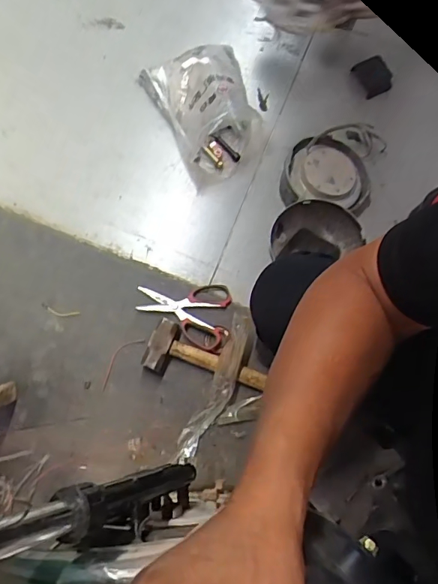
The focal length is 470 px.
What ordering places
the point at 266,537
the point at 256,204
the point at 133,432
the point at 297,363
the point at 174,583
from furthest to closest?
1. the point at 256,204
2. the point at 133,432
3. the point at 297,363
4. the point at 266,537
5. the point at 174,583

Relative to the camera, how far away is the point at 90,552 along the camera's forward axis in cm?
44.9

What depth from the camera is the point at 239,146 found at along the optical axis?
1.108 meters

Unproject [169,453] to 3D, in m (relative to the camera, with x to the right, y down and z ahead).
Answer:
(-0.097, 0.313, 0.906)

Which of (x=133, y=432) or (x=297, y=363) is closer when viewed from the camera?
(x=297, y=363)

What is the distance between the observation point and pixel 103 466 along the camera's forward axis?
904 mm

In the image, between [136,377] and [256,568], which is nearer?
[256,568]

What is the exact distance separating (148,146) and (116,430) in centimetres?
62.7

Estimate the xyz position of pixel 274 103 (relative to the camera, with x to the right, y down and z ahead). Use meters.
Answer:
(0.130, -0.437, 1.089)

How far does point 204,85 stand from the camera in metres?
1.000

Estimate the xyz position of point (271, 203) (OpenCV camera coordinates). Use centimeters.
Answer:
(11.6, -19.6, 103.9)

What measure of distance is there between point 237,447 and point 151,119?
29.57 inches

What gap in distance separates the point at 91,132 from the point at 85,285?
37.7 centimetres

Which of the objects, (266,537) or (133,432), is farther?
(133,432)

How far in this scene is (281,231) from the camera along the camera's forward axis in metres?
0.955

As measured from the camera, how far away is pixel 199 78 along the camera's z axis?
1.055m

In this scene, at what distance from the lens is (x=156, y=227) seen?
103.4 cm

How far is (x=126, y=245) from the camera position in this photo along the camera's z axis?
1.020 meters

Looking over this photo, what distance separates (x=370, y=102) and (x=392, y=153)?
138 millimetres

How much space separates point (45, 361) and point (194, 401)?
31.5 centimetres

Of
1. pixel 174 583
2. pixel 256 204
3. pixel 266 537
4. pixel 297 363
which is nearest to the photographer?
pixel 174 583

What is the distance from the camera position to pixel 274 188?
1054 mm

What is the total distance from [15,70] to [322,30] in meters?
0.734
